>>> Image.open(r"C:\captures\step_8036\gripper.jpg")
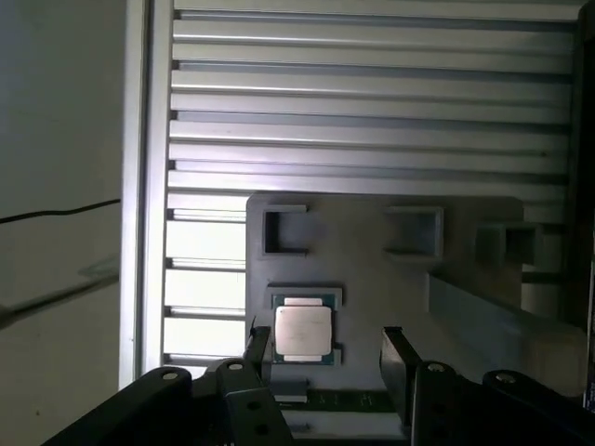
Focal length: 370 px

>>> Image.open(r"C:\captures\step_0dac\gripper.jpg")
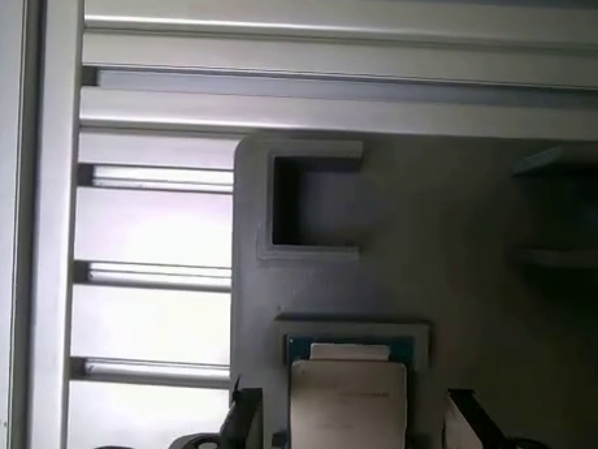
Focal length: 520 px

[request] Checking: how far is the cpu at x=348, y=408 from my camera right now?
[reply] The camera sees the cpu at x=348, y=408 at a depth of 18.3 cm.
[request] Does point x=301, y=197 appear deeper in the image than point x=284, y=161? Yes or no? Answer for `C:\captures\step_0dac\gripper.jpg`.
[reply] Yes.
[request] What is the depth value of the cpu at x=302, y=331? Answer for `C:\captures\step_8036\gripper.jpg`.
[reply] From where the picture was taken, the cpu at x=302, y=331 is about 27.6 cm away.
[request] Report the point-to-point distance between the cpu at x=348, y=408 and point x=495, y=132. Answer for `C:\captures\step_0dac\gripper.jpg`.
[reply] The actual distance between the cpu at x=348, y=408 and point x=495, y=132 is close to 12.1 cm.
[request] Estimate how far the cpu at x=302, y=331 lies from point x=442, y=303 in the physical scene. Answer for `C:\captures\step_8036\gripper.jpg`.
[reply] Going straight from point x=442, y=303 to the cpu at x=302, y=331 covers 10.3 cm.
